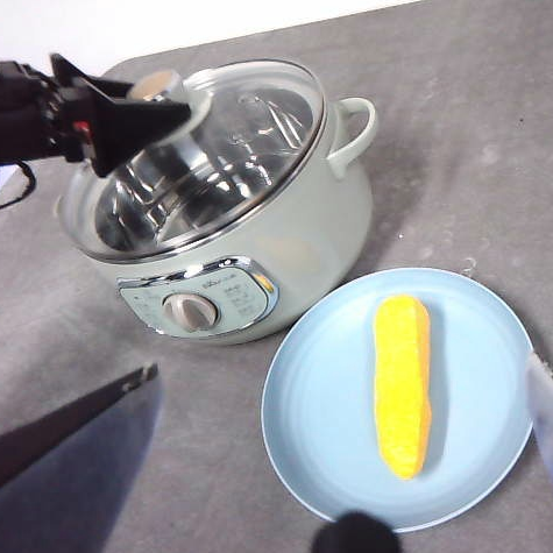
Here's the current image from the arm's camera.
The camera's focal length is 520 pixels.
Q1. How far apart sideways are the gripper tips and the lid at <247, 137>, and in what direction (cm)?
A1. 10.1cm to the left.

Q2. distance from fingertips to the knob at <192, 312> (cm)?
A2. 28.2cm.

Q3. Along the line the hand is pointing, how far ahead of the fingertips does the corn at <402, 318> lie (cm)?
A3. 23.1cm.

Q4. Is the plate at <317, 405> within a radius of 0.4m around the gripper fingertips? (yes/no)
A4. Yes.

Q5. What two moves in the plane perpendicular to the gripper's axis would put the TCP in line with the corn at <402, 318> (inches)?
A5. 1.6in to the right, 3.7in down.

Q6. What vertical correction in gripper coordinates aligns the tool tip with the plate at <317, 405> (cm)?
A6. 16.7cm down.

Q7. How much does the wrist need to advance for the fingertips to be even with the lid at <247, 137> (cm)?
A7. 43.0cm.

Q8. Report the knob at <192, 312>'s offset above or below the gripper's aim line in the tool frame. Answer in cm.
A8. 9.4cm down.

